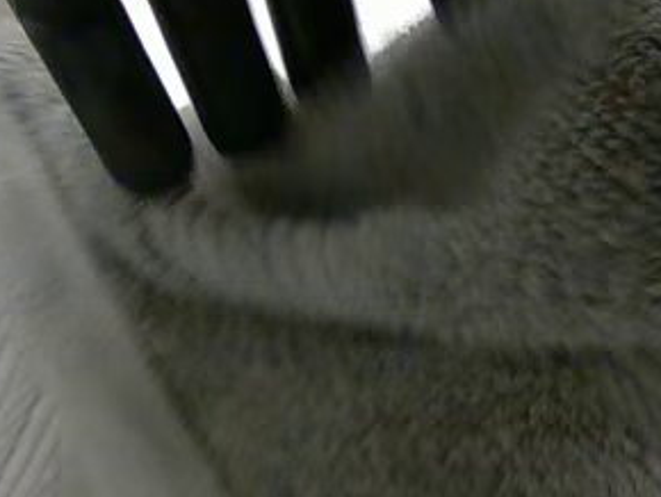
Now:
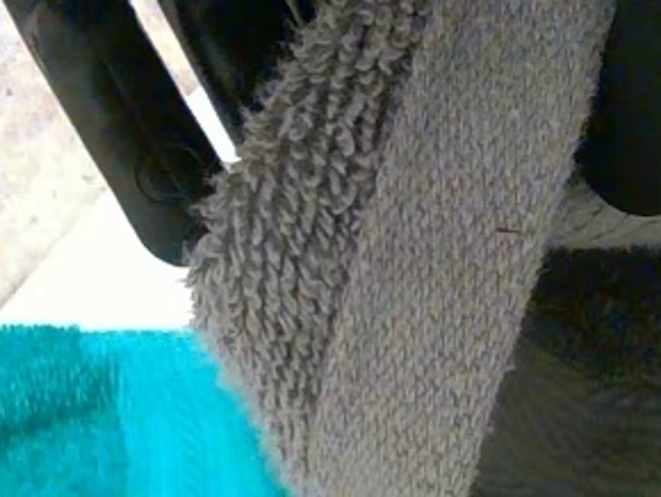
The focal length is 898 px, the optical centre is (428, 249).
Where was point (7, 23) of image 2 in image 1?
out of view
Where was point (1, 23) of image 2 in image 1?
out of view
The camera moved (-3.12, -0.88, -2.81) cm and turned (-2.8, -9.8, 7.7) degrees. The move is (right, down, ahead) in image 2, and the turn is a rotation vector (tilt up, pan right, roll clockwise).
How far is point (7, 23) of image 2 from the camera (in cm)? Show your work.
In image 1: out of view, so can't triangulate
Depth by eye: about 56.3 cm
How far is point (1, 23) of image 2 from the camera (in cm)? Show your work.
In image 1: out of view, so can't triangulate
Depth by eye: about 56.0 cm
